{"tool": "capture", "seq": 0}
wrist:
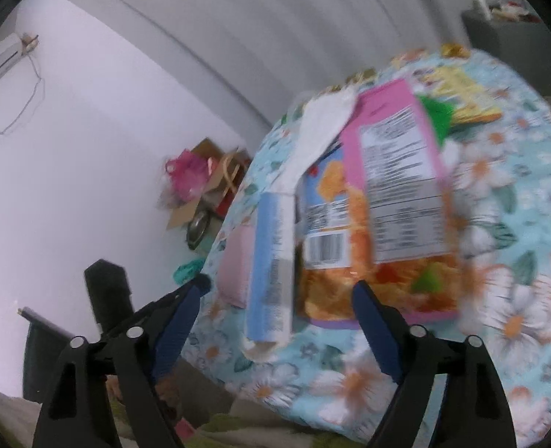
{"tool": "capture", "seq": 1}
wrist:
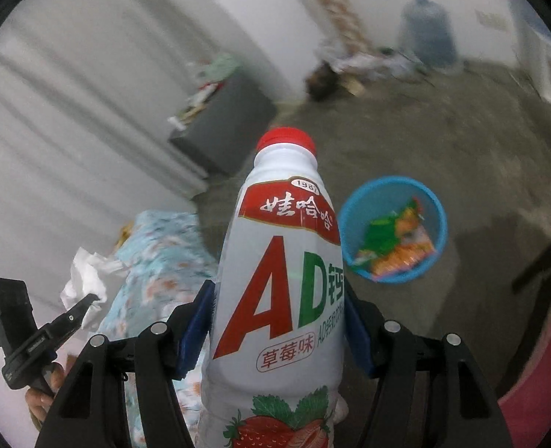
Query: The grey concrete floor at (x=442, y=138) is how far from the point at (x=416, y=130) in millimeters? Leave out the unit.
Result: 116
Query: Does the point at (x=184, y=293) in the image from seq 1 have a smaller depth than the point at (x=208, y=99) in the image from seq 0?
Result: yes
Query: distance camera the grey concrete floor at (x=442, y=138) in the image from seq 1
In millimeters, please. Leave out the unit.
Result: 633
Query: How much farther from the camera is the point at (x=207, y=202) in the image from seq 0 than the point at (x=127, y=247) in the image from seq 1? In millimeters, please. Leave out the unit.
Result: 531
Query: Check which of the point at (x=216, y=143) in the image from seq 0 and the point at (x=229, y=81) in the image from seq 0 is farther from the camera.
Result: point at (x=216, y=143) in the image from seq 0
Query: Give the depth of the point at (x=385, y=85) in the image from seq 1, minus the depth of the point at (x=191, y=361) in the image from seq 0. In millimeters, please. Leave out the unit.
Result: 654
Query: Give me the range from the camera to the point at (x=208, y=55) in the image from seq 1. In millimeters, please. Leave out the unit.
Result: 1044
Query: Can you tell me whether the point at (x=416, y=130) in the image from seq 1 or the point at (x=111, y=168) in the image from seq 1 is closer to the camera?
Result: point at (x=416, y=130) in the image from seq 1
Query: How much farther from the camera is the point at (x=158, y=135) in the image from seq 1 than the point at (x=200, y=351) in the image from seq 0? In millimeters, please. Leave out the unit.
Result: 904
